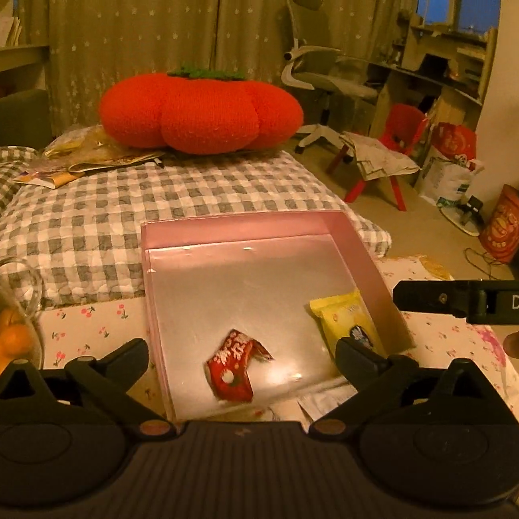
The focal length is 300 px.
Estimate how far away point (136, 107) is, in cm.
36.3
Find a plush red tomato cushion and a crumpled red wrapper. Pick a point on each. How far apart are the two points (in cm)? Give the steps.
Plush red tomato cushion: pixel (201, 111), depth ≈ 36.1 cm
Crumpled red wrapper: pixel (233, 369), depth ≈ 23.9 cm
Gap across the image ≈ 30.4 cm
Depth gap = 36.1 - 23.9 = 12.2 cm
Straight-line distance = sqrt(gap across the image^2 + depth gap^2) = sqrt(30.4^2 + 12.2^2) = 32.8 cm
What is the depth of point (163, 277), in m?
0.310
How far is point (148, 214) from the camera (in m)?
0.342
